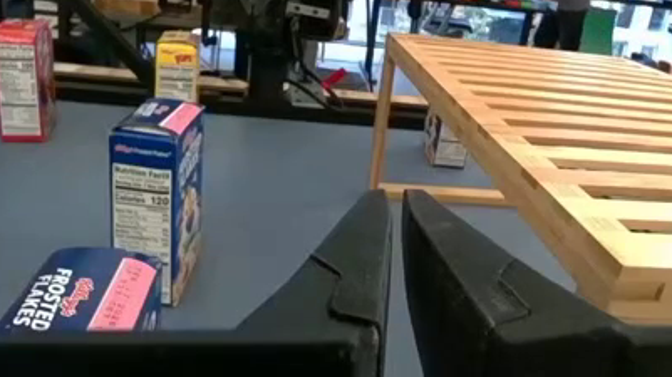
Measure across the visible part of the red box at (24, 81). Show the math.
Real span ≈ 12.5 cm
Opposite edges: (20, 21), (28, 141)
Span in the image = √((28 - 20)² + (141 - 21)²) = 120 px
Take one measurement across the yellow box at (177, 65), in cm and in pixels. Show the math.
Real span ≈ 4.8 cm
Opposite edges: (155, 65), (197, 66)
Span in the image = √((197 - 155)² + (66 - 65)²) = 42 px
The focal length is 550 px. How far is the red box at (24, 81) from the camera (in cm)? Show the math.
Distance = focal length × real span / span in the image = 550 × 12.5 / 120 = 57.3 cm
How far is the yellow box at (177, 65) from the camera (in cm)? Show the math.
Distance = focal length × real span / span in the image = 550 × 4.8 / 42 = 62.9 cm
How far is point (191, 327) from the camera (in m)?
0.35
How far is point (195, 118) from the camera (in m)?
0.36
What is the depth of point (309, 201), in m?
0.53
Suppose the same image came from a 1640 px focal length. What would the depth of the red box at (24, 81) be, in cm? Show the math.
Distance = focal length × real span / span in the image = 1640 × 12.5 / 120 = 170.8 cm
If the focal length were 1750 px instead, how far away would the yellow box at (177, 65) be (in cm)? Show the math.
Distance = focal length × real span / span in the image = 1750 × 4.8 / 42 = 200.0 cm
